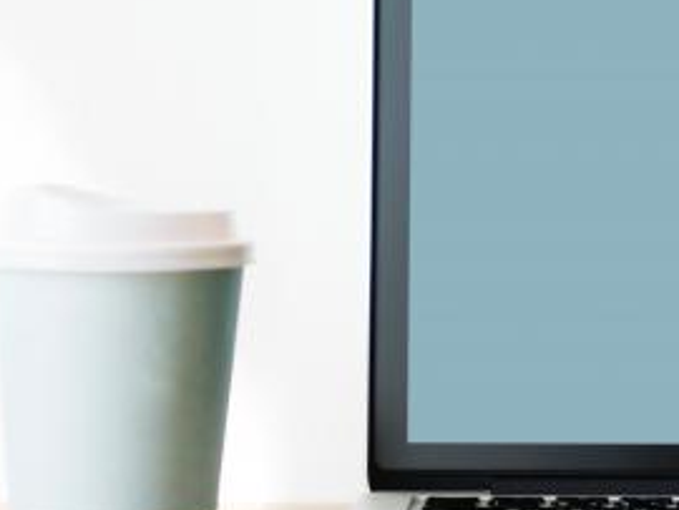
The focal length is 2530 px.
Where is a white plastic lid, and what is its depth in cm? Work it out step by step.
Location: (111, 234)
Edge pixels: (3, 227), (247, 244)
Size in the image = sqrt((247 - 3)^2 + (244 - 227)^2) = 245 px
Physical size: about 7.7 cm
Distance from the camera = focal length * physical size / size in the image = 2530 * 7.7 / 245 = 79.5 cm
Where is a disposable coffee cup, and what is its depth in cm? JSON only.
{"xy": [114, 373], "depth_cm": 79.2}
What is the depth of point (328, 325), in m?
0.955
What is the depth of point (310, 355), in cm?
95.6
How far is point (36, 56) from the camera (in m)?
0.951
